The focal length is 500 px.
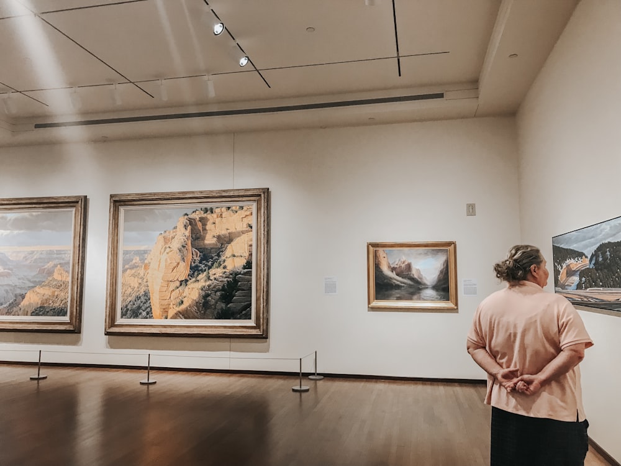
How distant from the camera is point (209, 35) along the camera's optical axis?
21.5 feet

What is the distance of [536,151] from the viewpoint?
23.2 ft

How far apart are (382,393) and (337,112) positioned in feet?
15.3

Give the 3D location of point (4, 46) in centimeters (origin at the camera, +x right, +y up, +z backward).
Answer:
(-420, 256, -684)

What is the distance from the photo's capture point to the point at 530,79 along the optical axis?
278 inches

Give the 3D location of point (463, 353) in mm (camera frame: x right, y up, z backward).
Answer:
(2549, -2011, -8312)

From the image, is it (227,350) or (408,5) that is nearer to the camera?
(408,5)

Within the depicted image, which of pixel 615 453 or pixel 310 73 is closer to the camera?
pixel 615 453

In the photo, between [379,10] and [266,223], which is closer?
[379,10]

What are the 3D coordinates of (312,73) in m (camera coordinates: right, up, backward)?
(0.02, 2.49, -7.76)

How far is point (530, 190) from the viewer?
7523 mm

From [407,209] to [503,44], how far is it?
3.34m

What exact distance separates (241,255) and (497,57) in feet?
17.7

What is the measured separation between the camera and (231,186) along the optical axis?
373 inches

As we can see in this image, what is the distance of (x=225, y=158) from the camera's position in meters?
9.55

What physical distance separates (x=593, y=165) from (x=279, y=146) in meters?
5.71

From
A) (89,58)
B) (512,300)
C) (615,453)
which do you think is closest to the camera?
(512,300)

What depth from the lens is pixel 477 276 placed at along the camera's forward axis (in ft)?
27.6

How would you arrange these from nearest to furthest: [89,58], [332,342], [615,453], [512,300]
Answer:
[512,300], [615,453], [89,58], [332,342]

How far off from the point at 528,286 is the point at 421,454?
9.12ft

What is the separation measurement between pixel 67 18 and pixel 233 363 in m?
6.02

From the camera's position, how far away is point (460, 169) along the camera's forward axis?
866 cm

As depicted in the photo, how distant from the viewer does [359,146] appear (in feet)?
29.7
